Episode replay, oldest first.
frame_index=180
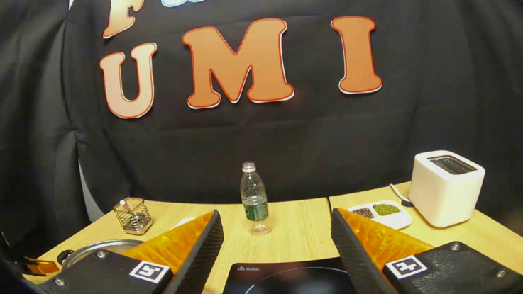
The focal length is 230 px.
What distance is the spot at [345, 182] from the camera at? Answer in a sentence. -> It's roughly 0.738 m from the lens.
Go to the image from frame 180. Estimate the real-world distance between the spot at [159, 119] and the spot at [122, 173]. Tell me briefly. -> About 0.344 m.
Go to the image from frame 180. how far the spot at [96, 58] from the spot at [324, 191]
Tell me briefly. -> 1.061 m or so.
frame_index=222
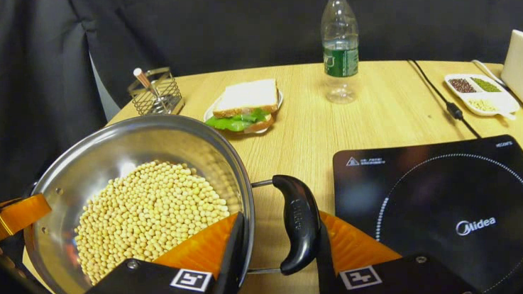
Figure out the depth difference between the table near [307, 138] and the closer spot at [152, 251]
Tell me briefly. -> Something like 0.154 m.
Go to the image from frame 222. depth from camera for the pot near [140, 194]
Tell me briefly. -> Depth: 0.226 m.
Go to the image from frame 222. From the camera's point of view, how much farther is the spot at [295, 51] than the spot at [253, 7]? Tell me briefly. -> 0.084 m behind.
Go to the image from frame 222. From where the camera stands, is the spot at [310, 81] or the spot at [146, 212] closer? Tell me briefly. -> The spot at [146, 212], it seems.
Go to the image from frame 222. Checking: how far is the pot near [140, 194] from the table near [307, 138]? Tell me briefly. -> Around 0.240 m, point to point.
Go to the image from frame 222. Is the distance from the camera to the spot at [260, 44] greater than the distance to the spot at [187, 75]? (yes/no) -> no
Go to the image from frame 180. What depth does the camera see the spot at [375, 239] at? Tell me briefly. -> 0.102 m.
